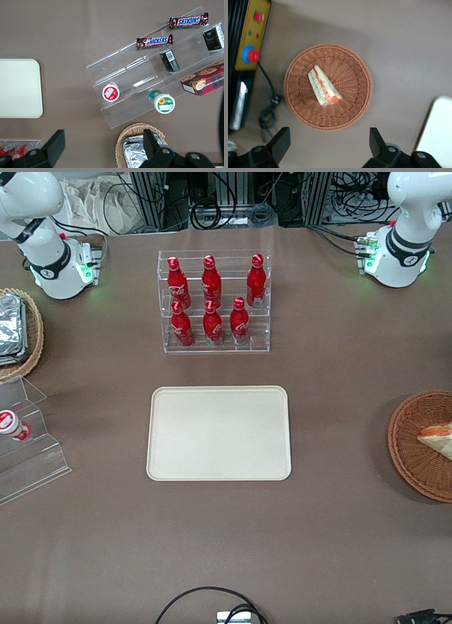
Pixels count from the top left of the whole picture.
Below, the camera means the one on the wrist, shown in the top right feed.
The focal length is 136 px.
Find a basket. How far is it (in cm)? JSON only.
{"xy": [360, 101], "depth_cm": 47.0}
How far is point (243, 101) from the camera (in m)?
0.420
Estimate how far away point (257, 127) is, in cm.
52.4
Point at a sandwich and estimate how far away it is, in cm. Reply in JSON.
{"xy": [324, 87], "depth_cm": 39.4}
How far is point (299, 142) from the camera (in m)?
0.530
